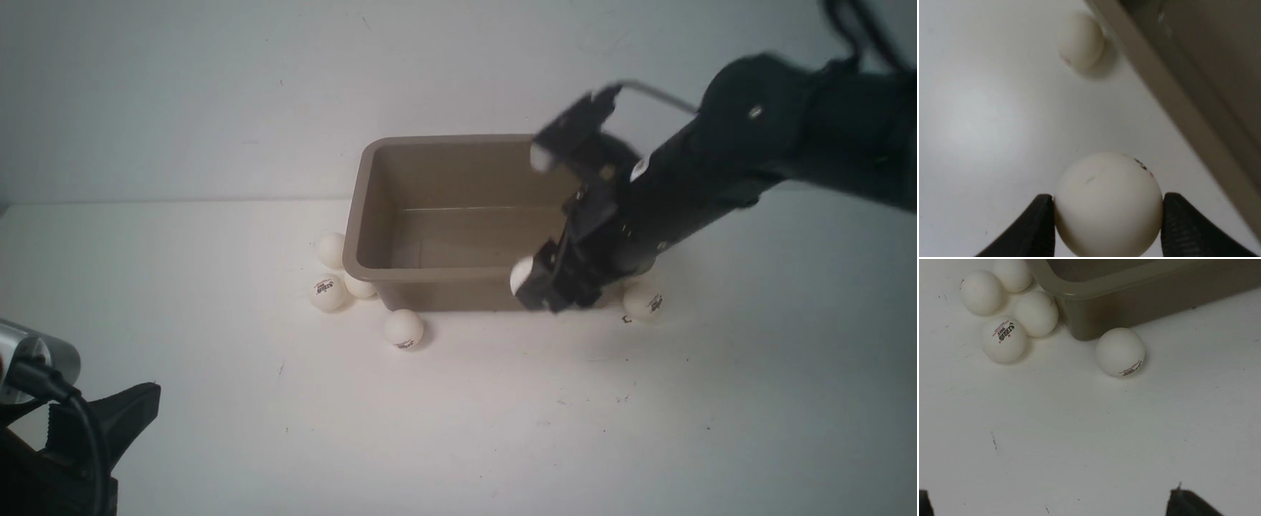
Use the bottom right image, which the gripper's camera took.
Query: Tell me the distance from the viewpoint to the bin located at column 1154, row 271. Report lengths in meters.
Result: around 0.391 meters
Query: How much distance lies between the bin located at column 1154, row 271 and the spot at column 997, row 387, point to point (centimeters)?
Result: around 15.9 centimeters
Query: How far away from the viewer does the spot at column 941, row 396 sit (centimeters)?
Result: around 42.5 centimeters
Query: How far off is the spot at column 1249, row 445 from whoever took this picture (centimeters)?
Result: around 40.9 centimeters
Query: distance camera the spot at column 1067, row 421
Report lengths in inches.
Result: around 16.3 inches
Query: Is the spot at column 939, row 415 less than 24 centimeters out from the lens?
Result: no
